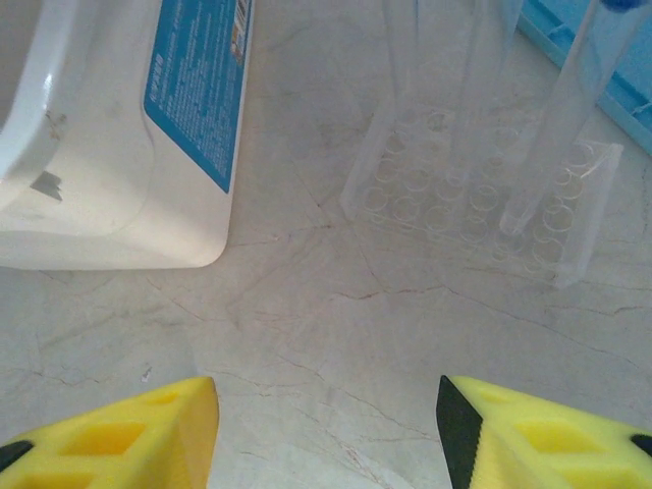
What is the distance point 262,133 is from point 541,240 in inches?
8.04

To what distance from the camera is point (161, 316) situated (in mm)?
279

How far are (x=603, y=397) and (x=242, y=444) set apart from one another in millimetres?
202

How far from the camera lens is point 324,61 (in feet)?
1.011

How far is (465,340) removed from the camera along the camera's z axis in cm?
22.9

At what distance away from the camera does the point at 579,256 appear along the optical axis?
227 mm

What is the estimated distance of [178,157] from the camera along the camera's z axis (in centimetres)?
21.0

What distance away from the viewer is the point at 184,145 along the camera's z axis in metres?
0.215

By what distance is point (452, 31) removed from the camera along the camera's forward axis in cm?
28.9

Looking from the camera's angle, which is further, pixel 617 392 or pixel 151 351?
pixel 151 351

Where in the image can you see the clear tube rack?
[458,204]

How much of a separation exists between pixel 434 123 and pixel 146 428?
0.842 ft

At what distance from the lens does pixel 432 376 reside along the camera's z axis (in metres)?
0.228

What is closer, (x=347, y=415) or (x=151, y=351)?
(x=347, y=415)

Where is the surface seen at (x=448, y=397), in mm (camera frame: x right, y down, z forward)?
(28, 33, 86)

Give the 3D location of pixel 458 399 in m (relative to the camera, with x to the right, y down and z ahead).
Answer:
(0.027, 0.031, 0.079)

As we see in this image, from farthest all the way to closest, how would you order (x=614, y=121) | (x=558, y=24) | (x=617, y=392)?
1. (x=558, y=24)
2. (x=614, y=121)
3. (x=617, y=392)

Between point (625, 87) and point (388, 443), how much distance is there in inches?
10.16
